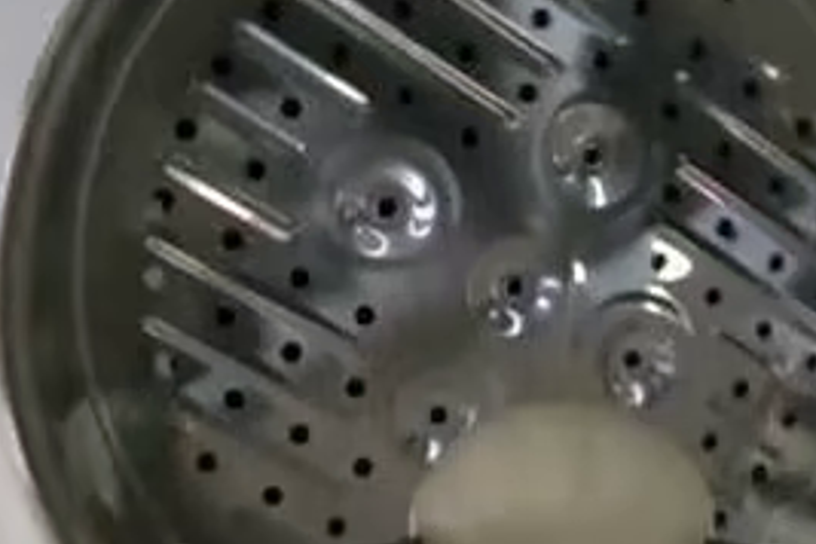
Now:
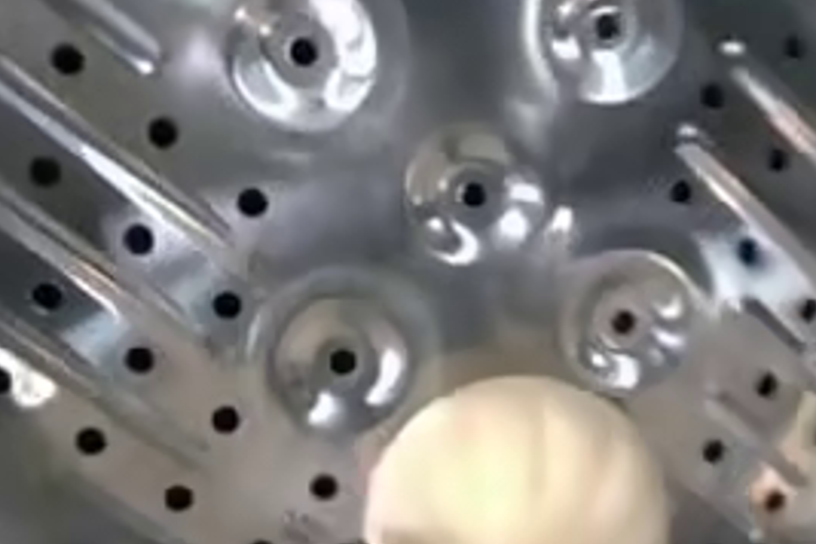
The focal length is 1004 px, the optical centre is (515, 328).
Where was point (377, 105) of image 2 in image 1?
[441, 237]
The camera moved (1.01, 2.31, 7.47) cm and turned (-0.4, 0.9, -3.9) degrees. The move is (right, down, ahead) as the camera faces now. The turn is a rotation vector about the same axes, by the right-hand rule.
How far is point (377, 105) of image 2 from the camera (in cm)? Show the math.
In image 1: (441, 237)
Lens distortion: small
Without the rotation = (441, 237) rotated by (0.4, -0.9, 3.9) degrees = (432, 224)
Shift in y = 224 - 105 = 119 px
Pixels from centre = 224 - 328 = -104 px
Depth = (focal length × move down - pixels from centre × move ahead) / shift = (1004 × 2.31 - (-104) × 7.47) / 119 = (2319.24 - (-776.88)) / 119 = 3096.12 / 119 = 26.0 cm
